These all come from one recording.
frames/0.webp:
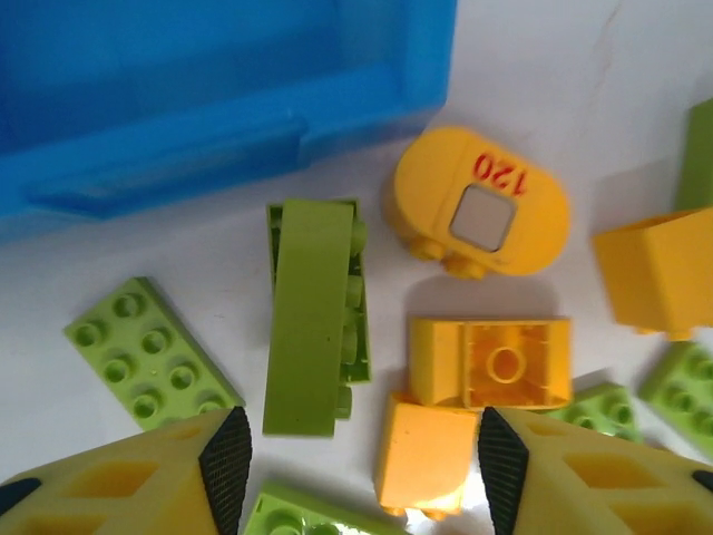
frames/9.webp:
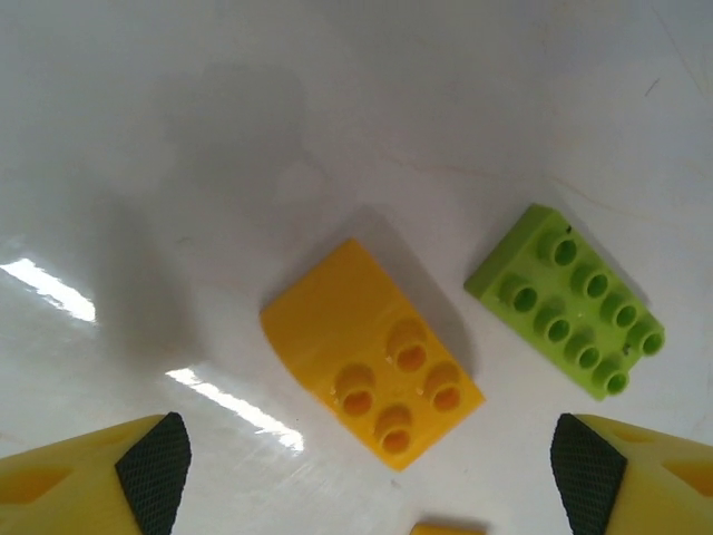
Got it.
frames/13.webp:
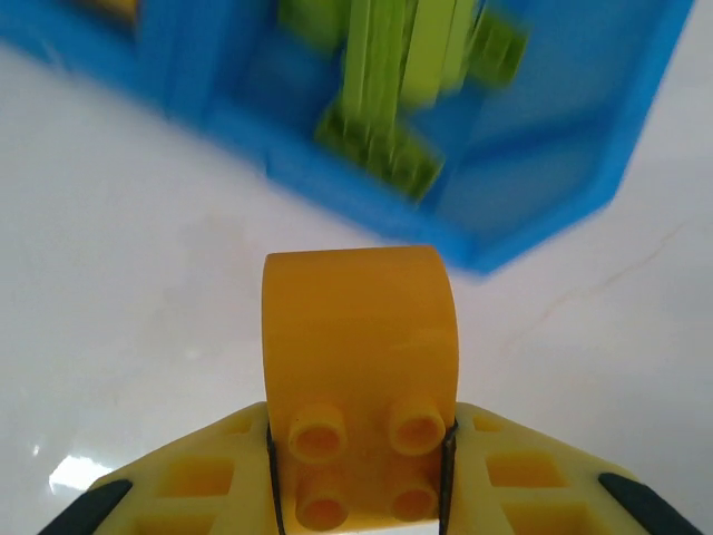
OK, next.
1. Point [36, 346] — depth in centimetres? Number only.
20.0
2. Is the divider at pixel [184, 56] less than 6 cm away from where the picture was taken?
No.
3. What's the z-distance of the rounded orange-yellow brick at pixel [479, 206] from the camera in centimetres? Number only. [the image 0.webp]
14.6
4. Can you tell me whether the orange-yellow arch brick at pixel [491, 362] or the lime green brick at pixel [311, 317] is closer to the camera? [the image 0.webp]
lime green brick
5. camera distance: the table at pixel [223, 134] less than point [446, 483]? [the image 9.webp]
Yes.
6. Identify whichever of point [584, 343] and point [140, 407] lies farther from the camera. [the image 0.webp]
point [584, 343]
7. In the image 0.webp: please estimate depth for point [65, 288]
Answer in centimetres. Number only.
16.3
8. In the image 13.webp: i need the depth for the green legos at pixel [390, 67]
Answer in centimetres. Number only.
20.5
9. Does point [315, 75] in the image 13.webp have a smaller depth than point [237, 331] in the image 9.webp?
No.
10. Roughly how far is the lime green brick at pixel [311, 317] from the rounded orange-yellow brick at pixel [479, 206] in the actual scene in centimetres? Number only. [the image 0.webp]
6.8
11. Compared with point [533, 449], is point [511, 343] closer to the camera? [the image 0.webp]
No.
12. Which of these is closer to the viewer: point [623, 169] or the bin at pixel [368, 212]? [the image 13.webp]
point [623, 169]
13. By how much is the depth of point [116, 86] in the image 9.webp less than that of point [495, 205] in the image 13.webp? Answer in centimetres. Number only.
11.3
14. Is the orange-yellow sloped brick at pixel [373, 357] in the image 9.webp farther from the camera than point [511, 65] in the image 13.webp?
No.
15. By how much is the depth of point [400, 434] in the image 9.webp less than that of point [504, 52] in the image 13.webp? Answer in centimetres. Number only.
12.2
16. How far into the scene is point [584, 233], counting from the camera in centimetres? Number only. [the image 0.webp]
18.2
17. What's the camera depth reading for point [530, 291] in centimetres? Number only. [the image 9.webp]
12.0
